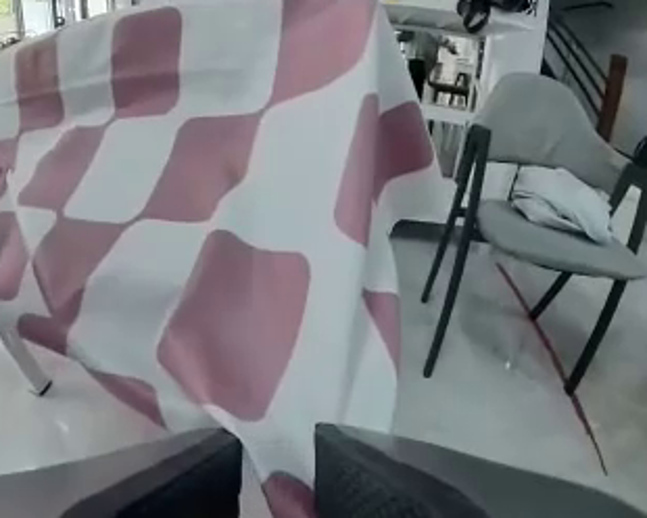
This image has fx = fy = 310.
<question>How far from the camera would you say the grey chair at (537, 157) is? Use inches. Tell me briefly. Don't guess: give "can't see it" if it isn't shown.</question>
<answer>Looks like 33.6 in.</answer>
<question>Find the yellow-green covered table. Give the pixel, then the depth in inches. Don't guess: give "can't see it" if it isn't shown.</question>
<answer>can't see it</answer>
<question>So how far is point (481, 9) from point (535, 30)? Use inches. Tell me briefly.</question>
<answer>Roughly 9.3 in.</answer>
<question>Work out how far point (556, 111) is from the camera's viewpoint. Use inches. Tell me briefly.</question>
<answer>31.4 in from the camera.</answer>
